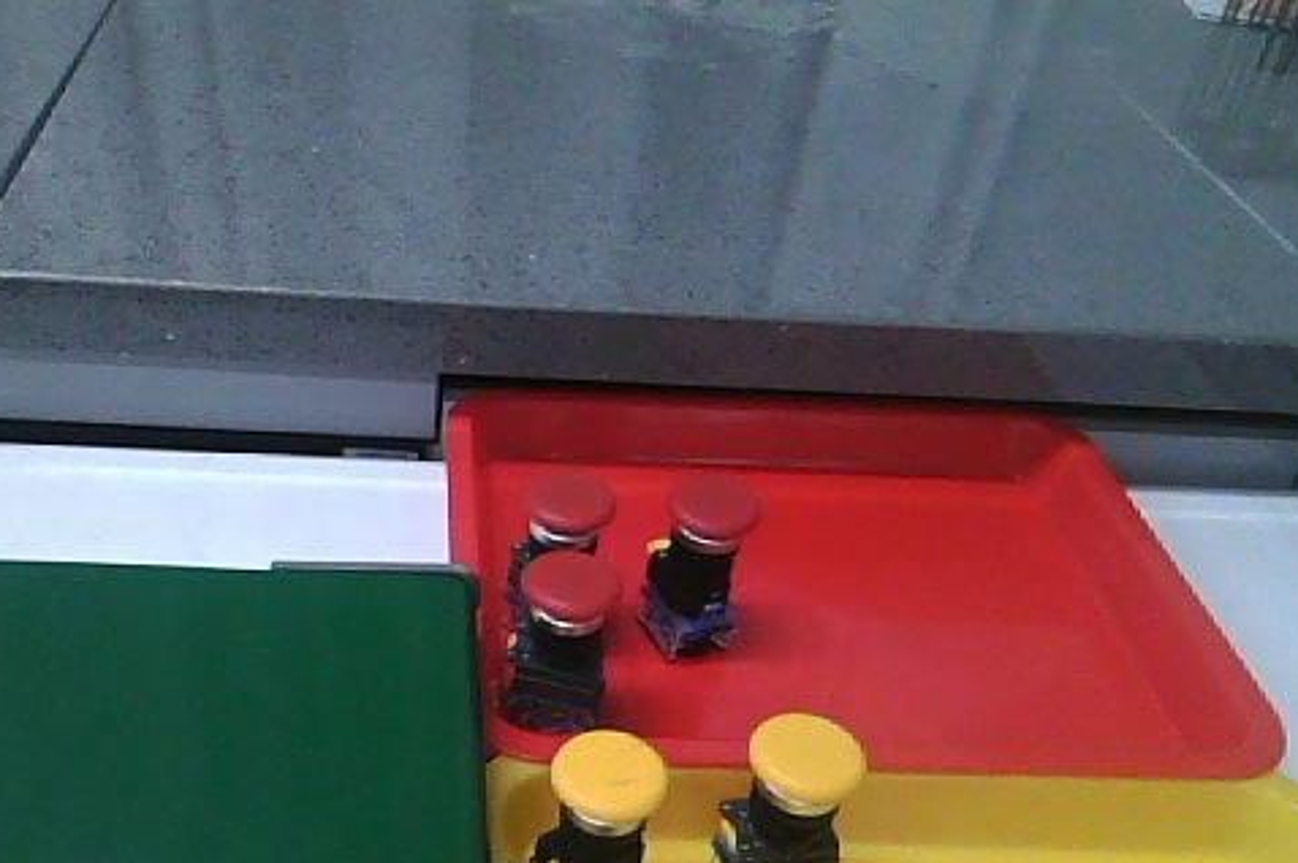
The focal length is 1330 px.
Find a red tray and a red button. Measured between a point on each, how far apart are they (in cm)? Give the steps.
Red tray: at (957, 587), depth ≈ 62.5 cm
Red button: at (568, 587), depth ≈ 49.5 cm
Gap in the image plane ≈ 19.1 cm
Depth gap = 62.5 − 49.5 = 13.0 cm
Total distance = √(gap in the image plane² + depth gap²) = √(19.1² + 13.0²) = 23.1 cm
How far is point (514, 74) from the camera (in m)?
0.841
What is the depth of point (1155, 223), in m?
0.730
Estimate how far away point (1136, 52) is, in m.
0.959
